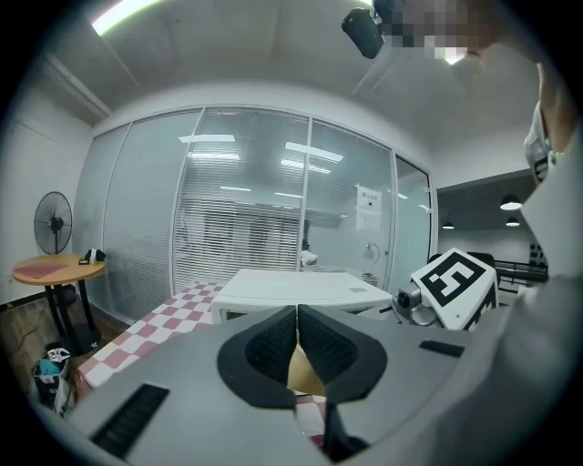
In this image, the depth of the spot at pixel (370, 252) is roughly 1.261 meters.
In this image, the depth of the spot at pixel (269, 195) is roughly 1.086 meters.
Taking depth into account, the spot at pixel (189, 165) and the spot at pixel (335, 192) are 1.323 meters apart.
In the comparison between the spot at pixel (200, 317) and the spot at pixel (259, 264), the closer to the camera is the spot at pixel (200, 317).
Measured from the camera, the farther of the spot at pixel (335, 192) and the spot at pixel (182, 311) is the spot at pixel (335, 192).
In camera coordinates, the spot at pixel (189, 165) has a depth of 0.952 meters.
